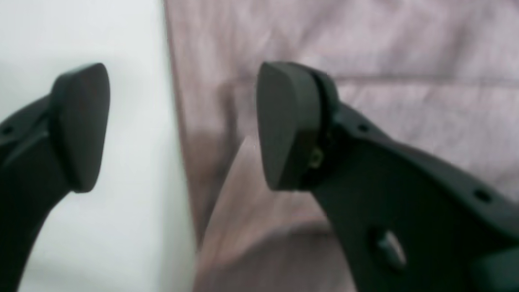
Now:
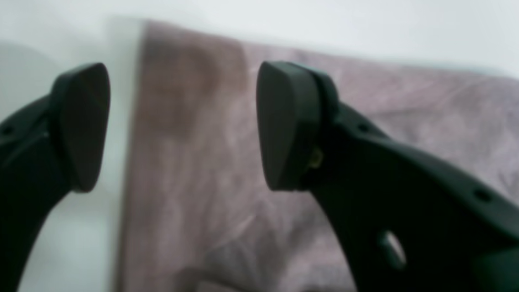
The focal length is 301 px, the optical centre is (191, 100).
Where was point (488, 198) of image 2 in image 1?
on the gripper
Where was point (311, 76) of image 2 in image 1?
on the gripper
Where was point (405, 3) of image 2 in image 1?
out of view
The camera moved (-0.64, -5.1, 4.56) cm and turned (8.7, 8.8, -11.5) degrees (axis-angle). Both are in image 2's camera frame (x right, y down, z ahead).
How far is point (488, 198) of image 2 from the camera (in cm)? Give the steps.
Same point in image 1: it moves with the camera, so can't triangulate
Depth ≈ 5.2 cm
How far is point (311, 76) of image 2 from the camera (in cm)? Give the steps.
Same point in image 1: it moves with the camera, so can't triangulate
Depth ≈ 8.3 cm
